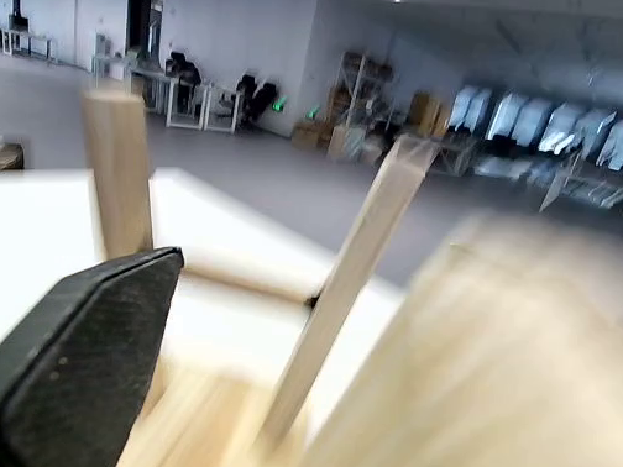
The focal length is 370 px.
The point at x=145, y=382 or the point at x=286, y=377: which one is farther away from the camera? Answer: The point at x=286, y=377.
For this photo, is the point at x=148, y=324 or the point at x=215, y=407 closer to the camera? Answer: The point at x=148, y=324.
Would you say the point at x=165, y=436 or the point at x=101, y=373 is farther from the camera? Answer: The point at x=165, y=436.
